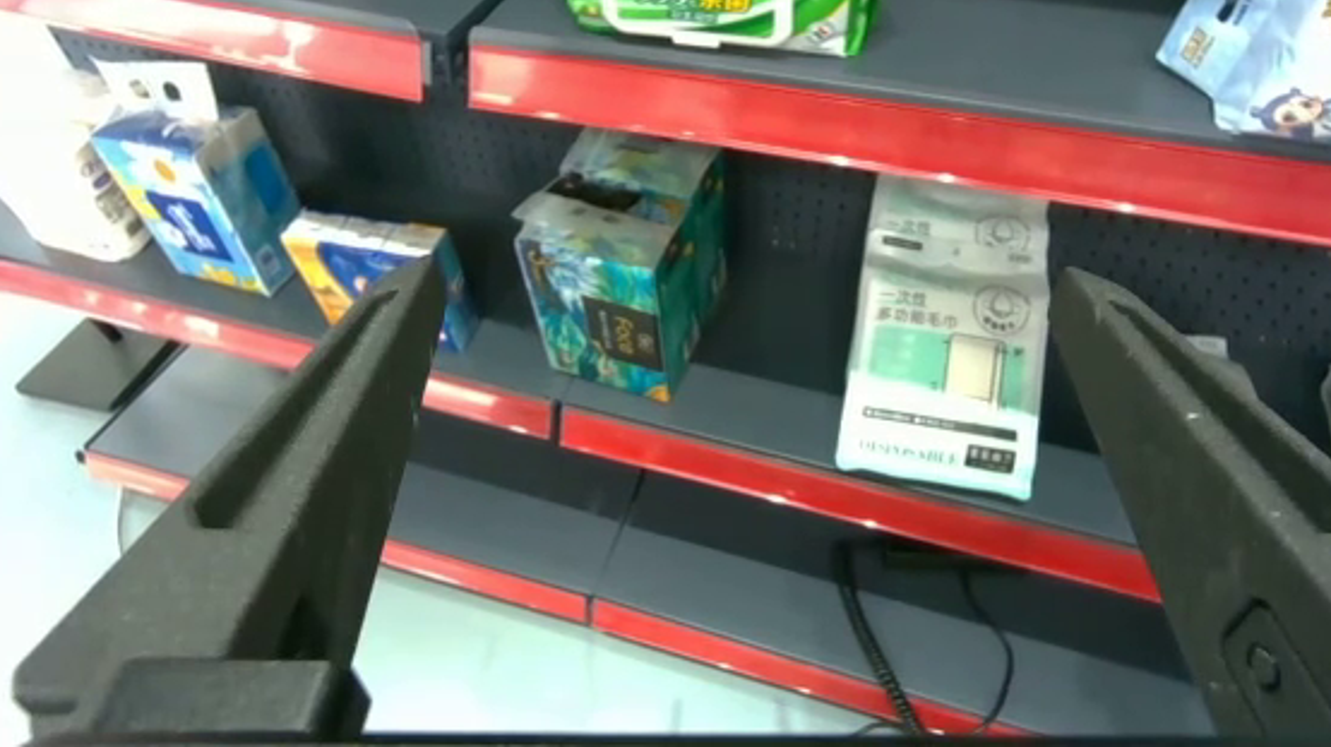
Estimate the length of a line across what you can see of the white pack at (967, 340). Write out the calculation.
Actual span ≈ 16.7 cm
Edge pixels: (855, 324), (1043, 351)
Span in the image = √((1043 - 855)² + (351 - 324)²) = 190 px
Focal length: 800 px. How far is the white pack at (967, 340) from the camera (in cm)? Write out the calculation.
Depth = focal length × actual span / span in the image = 800 × 16.7 / 190 = 70.3 cm
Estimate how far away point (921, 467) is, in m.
0.693
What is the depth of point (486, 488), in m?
1.074
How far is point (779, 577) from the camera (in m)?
1.010
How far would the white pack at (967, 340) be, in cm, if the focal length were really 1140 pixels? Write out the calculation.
Depth = focal length × actual span / span in the image = 1140 × 16.7 / 190 = 100.2 cm
